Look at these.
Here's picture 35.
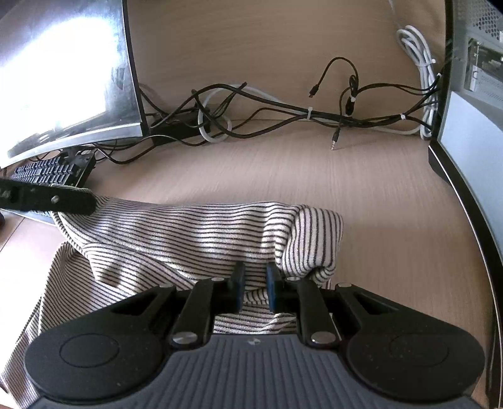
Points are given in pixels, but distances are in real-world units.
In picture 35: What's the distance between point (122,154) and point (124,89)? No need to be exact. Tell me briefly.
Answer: Close to 0.24 meters.
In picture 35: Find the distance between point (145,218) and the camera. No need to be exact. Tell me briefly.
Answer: Maybe 0.16 meters.
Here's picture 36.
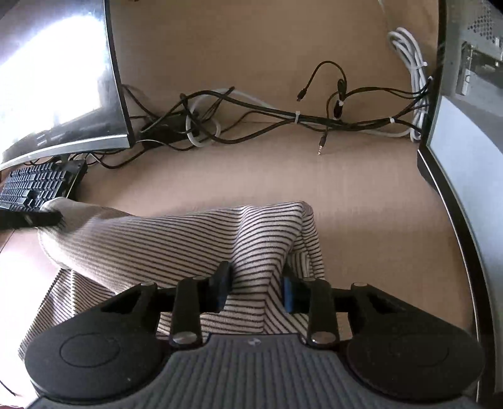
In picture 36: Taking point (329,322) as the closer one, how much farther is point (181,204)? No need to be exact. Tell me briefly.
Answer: By about 0.22 meters.
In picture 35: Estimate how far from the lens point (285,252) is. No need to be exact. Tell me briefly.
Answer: The camera is 0.13 meters from point (285,252).
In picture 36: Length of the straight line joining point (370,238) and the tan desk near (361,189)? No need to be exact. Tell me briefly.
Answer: approx 0.08 meters
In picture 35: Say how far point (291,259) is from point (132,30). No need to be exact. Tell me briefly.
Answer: 0.50 meters or so.
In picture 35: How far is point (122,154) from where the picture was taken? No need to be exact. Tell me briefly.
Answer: Approximately 0.40 meters.
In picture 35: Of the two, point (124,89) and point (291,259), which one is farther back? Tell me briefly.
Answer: It's point (124,89).
